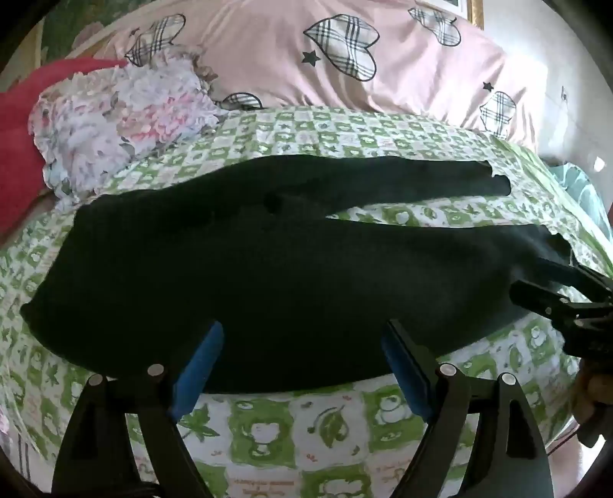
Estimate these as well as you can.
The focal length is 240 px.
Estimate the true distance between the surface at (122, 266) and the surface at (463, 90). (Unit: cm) Around 89.8cm
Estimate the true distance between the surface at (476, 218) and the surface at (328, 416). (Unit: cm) Around 29.1cm
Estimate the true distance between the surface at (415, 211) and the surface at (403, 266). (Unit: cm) Around 10.8cm
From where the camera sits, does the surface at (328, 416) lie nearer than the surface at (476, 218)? Yes
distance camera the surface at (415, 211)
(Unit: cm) Around 26.0cm
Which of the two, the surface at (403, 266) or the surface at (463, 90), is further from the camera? The surface at (463, 90)
